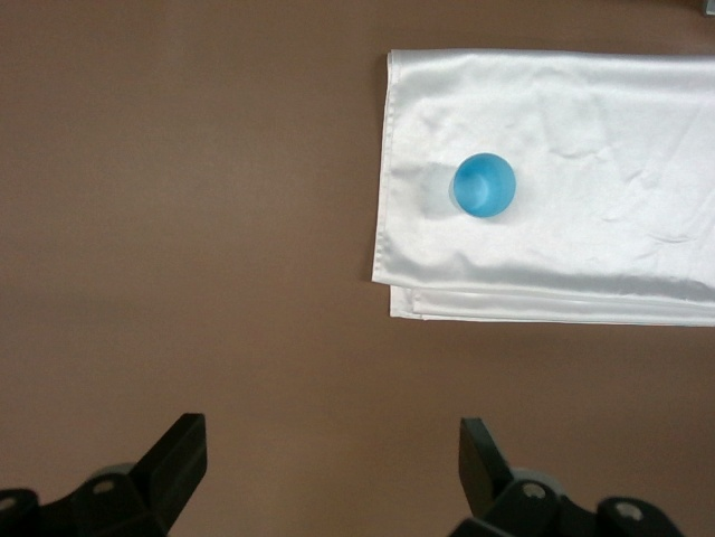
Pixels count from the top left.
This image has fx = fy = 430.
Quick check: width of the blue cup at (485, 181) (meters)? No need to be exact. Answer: Something like 0.08 m.
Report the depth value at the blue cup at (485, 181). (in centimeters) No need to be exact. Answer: 54 cm, roughly.
